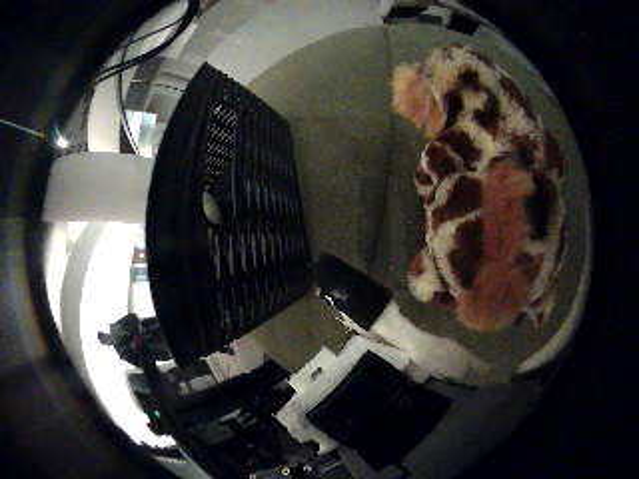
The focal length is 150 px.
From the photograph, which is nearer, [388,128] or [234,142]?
[234,142]

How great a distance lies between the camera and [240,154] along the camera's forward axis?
3.95 inches

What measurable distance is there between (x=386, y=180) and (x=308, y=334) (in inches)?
8.00

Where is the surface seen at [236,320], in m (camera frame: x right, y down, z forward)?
(-0.053, 0.055, 0.082)

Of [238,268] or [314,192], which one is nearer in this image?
[238,268]

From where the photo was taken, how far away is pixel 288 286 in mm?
130

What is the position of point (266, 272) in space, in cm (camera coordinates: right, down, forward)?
(-3.8, 2.8, 10.8)

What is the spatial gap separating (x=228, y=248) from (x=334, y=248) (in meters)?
0.102

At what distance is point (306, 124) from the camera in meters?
0.177

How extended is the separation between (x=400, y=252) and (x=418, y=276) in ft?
0.140

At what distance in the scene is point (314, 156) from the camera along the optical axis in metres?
0.169

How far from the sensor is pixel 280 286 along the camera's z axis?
120 millimetres

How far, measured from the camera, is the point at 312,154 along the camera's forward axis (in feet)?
0.559

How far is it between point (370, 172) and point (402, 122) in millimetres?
65

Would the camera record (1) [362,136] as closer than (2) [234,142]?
No

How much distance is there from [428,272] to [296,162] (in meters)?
0.183

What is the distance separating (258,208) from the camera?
0.112m

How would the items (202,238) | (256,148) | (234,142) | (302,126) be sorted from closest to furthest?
(202,238), (234,142), (256,148), (302,126)

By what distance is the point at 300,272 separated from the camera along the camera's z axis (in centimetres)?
14.8

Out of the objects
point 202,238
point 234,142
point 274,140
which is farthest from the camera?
point 274,140

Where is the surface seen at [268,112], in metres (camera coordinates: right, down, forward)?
(-0.059, -0.149, 0.144)

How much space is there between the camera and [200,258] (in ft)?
0.216

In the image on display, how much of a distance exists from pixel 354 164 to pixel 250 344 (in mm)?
1575
